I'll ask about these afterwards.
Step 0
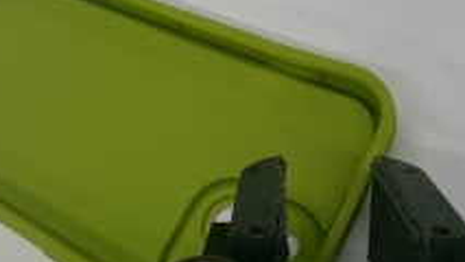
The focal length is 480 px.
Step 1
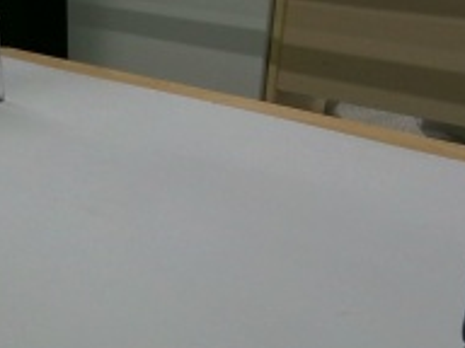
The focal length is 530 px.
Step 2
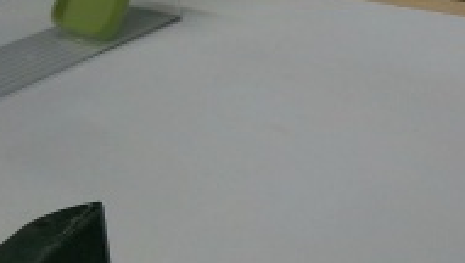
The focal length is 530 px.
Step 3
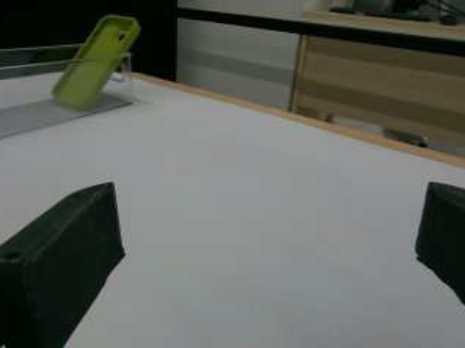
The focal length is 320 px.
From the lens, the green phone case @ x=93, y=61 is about 0.409 metres away.
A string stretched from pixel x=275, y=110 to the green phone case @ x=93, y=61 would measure 0.303 metres.
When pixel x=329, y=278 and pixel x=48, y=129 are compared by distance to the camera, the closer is pixel x=329, y=278.
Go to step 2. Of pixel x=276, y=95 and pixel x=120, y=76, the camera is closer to pixel x=276, y=95.
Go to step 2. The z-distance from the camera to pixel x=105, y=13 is 0.447 metres.
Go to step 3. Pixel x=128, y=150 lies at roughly 0.351 metres from the camera.
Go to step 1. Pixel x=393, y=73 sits 1.475 metres from the camera.
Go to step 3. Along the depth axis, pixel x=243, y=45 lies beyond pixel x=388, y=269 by 1.364 metres.
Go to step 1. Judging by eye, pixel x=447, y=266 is 0.285 metres from the camera.
